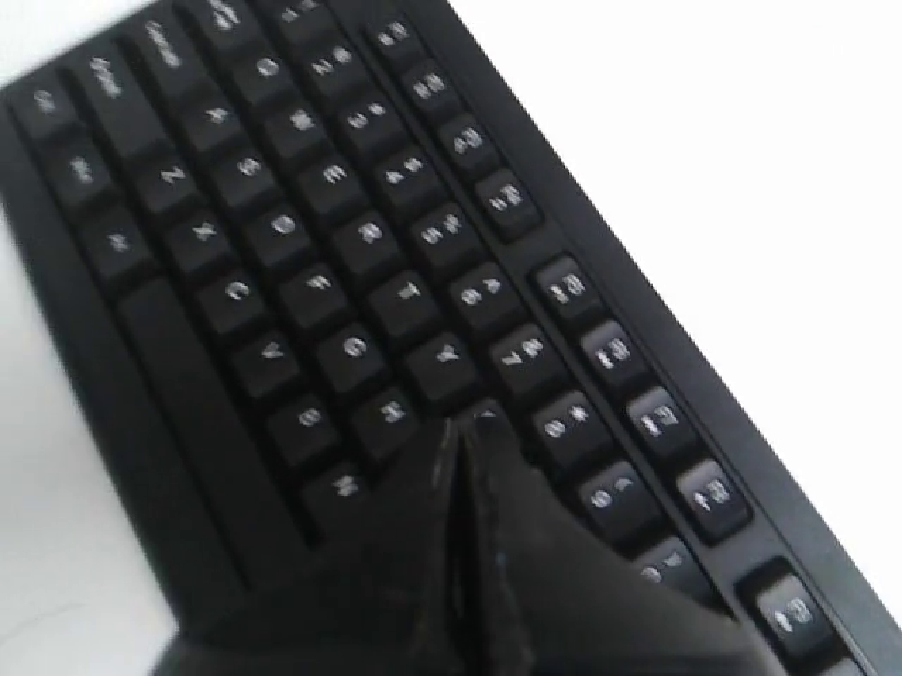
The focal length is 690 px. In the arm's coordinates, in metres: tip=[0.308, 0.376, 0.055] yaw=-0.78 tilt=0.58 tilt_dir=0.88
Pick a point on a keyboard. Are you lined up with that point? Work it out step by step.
Keyboard: pixel (305, 238)
Going straight down, the gripper lands at: (463, 494)
Offset right in the image ≈ -0.042 m
Offset up in the image ≈ 0.065 m
Image right, in the arm's axes = (cos(yaw), sin(yaw)) = (cos(-0.78), sin(-0.78)) = (0.711, -0.703)
Image up, in the arm's axes = (-sin(yaw), cos(yaw)) = (0.703, 0.711)
Move = offset right · image right + offset up · image up = -0.042 · (0.711, -0.703) + 0.065 · (0.703, 0.711) = (0.016, 0.076) m
New position = tip + move = (0.308, 0.376) + (0.016, 0.076) = (0.324, 0.452) m
Distance to move = √(0.016² + 0.076²) = 0.078 m
Lined up (within 0.02 m)? 0.078 ≥ 0.02, so no
